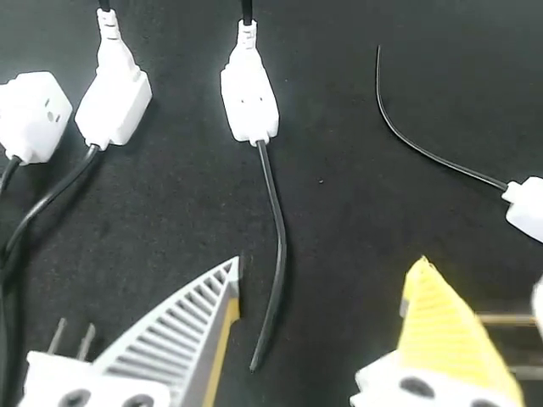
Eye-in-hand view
pixel column 259, row 171 camera range = 0.232 metres.
pixel column 476, row 303 camera depth = 0.200 metres.
sensor-to-pixel column 307, row 214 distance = 0.219 metres.
pixel column 160, row 379 depth from viewpoint = 0.078 metres.
pixel column 422, row 88 distance from lens = 0.282 metres.
estimated 3D distance, pixel column 259, row 171 to pixel column 422, row 88 = 0.144 metres.
pixel column 417, row 20 observed depth = 0.326 metres.
pixel column 309, row 275 observed depth = 0.200 metres.
